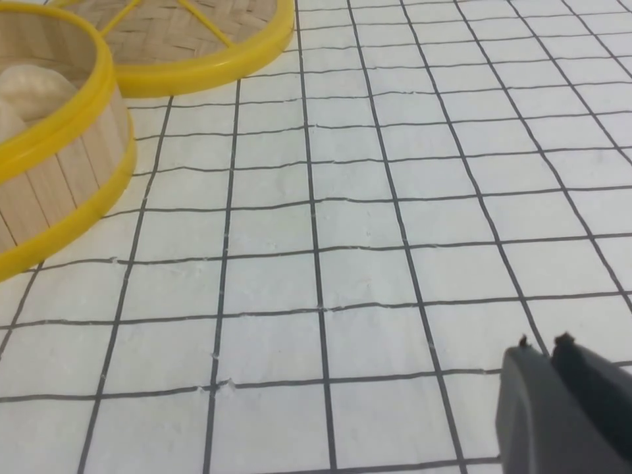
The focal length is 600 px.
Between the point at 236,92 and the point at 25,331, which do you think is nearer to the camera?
the point at 25,331

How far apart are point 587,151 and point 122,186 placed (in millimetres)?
285

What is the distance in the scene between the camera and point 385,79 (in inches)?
17.78

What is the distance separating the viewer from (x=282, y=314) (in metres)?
0.284

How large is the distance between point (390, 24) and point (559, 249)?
0.293 metres

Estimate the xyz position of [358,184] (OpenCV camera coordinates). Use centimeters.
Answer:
(2.5, -3.2, 35.8)

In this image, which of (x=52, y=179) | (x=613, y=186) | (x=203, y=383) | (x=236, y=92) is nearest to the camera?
(x=203, y=383)

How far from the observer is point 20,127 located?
0.353m

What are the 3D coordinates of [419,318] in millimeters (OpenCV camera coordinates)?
(48, 38, 279)

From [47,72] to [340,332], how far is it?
0.791 ft

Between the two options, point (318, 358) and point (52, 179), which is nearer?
point (318, 358)

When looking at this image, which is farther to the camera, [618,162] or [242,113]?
[242,113]

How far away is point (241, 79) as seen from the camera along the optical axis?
1.503ft

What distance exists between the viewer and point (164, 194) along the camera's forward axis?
14.00 inches

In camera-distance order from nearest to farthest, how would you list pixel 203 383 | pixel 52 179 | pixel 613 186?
1. pixel 203 383
2. pixel 52 179
3. pixel 613 186

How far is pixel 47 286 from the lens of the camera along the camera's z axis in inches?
11.89

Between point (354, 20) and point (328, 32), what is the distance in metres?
0.031

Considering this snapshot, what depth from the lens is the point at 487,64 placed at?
1.521 feet

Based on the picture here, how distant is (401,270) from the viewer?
303 millimetres

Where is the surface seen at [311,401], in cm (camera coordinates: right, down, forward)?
(-0.2, 6.9, 24.8)

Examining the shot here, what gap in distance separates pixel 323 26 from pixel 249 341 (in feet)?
1.132

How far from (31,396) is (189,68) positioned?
26.6cm

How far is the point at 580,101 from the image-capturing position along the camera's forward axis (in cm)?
41.8
